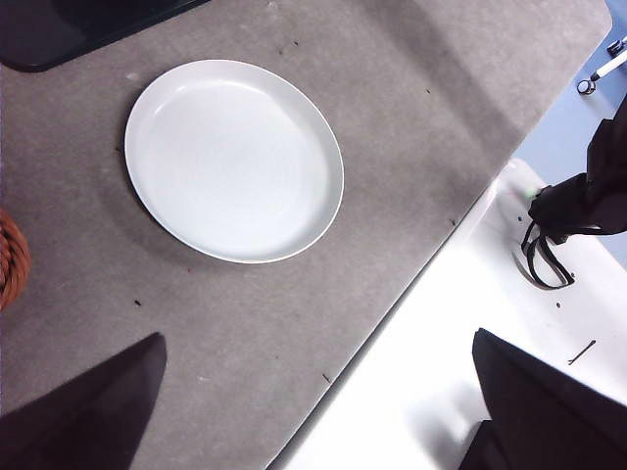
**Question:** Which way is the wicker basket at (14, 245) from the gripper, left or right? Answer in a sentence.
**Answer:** From the hand's current position, the wicker basket is to the left.

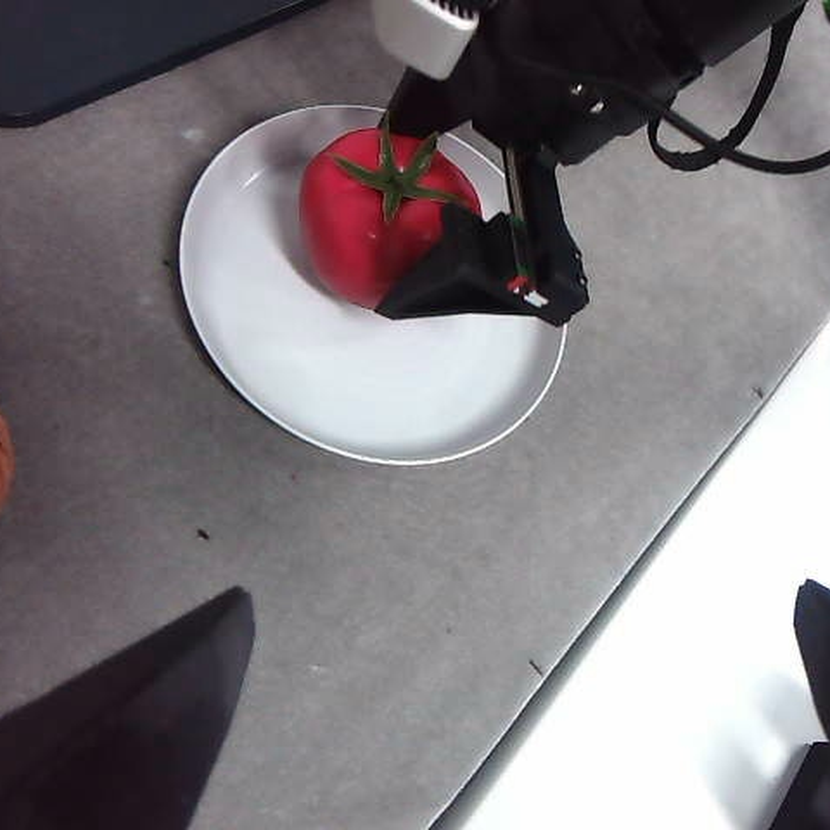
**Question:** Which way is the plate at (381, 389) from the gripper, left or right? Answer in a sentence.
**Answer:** From the hand's current position, the plate is to the left.

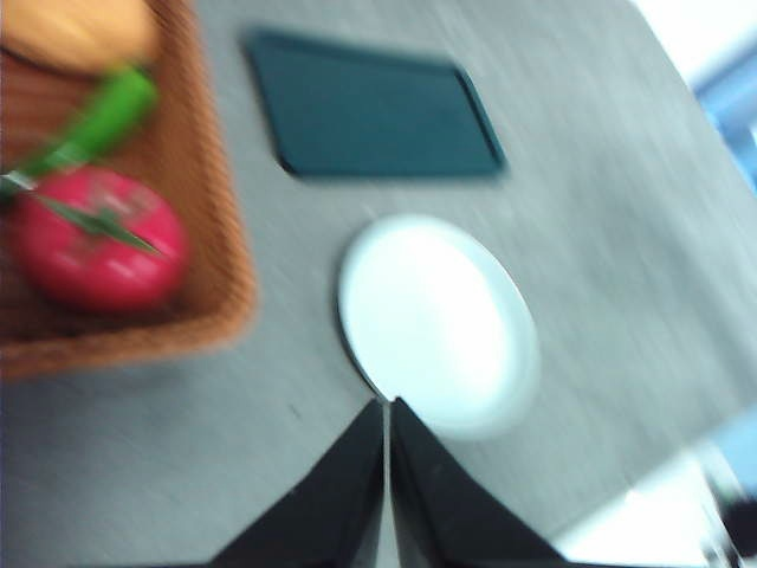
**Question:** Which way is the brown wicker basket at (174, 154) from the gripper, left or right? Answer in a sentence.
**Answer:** From the hand's current position, the brown wicker basket is to the left.

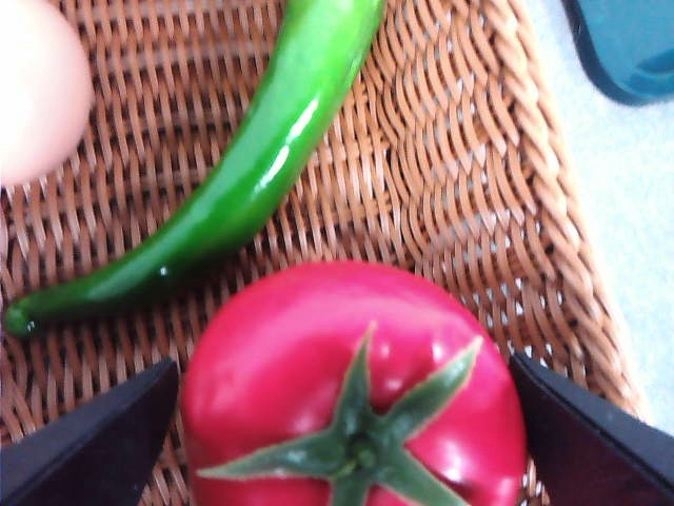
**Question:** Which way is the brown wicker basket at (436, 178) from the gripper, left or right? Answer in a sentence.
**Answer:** From the hand's current position, the brown wicker basket is to the right.

